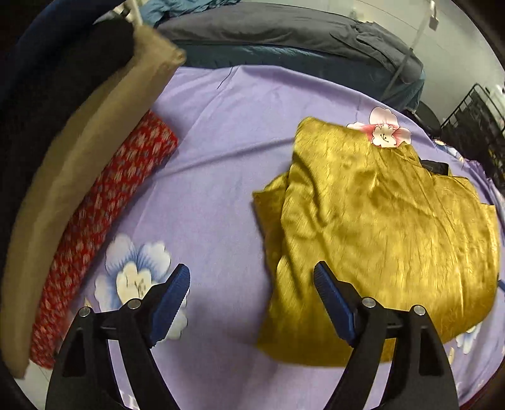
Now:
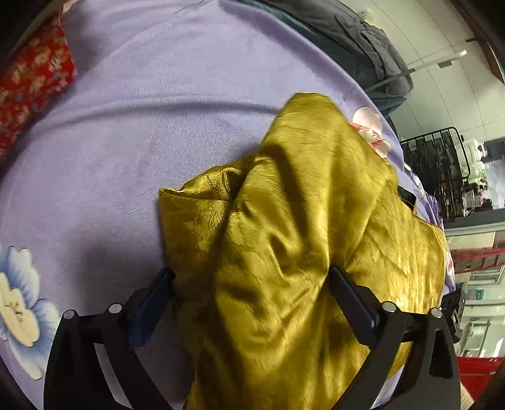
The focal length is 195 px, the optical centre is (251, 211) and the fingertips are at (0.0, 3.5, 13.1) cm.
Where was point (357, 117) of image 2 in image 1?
[372, 119]
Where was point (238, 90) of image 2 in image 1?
[280, 132]
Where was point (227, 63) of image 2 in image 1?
[267, 116]
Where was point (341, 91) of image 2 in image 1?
[353, 104]
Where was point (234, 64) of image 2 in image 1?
[272, 114]
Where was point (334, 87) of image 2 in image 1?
[348, 103]
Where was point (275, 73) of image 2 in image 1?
[302, 111]
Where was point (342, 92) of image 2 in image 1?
[355, 105]
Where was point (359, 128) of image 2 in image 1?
[374, 127]
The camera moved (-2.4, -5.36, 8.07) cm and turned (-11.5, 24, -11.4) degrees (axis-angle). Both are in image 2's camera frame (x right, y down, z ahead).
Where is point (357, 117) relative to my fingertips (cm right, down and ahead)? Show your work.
Same point in image 1: (372, 119)
Lens distortion: too large to triangulate
Depth ≈ 23.0 cm
Right of the camera ≈ 15.5 cm
Down from the camera ≈ -13.8 cm
From the fingertips = (right, down, depth) − fingertips = (15.5, -13.8, 23.0) − (0.0, 3.5, 13.1) = (15.5, -17.3, 9.9) cm
Between the fingers? no
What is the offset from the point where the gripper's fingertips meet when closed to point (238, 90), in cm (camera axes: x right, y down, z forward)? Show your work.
Same point in image 1: (280, 132)
Lens distortion: too large to triangulate
Depth ≈ 15.2 cm
Right of the camera ≈ -1.2 cm
Down from the camera ≈ -11.1 cm
From the fingertips = (right, down, depth) − fingertips = (-1.2, -11.1, 15.2) − (0.0, 3.5, 13.1) = (-1.2, -14.6, 2.1) cm
Between the fingers? no
